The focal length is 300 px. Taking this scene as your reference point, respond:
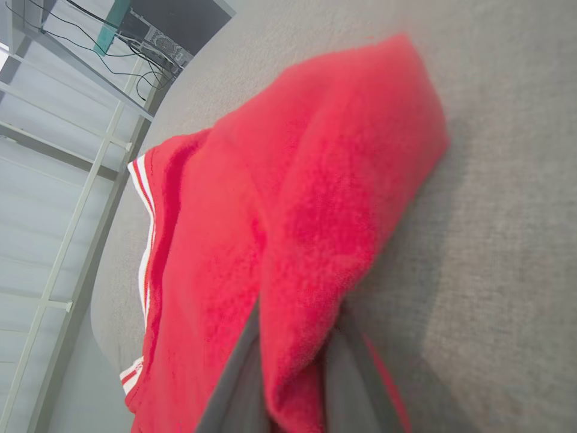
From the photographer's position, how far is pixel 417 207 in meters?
0.098

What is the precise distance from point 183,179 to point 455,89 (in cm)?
15.0

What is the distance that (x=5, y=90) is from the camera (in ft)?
4.416

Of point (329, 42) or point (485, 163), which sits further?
point (329, 42)

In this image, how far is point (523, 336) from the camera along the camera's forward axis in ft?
0.224

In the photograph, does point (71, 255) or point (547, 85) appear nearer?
point (547, 85)

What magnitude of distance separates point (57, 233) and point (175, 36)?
1219 mm

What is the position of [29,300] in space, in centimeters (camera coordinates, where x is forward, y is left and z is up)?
(154.5, 135.5, -44.0)

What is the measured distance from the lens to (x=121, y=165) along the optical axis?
162.5 centimetres

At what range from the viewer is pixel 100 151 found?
157.5 cm

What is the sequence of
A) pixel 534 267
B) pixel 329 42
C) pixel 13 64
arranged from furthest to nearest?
1. pixel 13 64
2. pixel 329 42
3. pixel 534 267

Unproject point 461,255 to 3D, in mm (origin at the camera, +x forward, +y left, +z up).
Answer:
(84, -50, -11)

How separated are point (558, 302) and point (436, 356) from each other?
0.033 metres

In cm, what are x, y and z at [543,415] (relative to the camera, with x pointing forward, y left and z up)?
(6.2, -5.6, -4.4)

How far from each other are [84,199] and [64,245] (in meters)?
0.268

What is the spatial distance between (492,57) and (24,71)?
1931mm

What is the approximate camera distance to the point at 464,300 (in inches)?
3.14

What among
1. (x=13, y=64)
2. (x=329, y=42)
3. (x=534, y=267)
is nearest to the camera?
(x=534, y=267)

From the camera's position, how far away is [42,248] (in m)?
1.556

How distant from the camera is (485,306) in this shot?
2.98 inches

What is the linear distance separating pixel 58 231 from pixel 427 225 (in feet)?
6.392

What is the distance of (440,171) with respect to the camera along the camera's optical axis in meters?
0.096

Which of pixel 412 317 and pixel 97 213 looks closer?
pixel 412 317
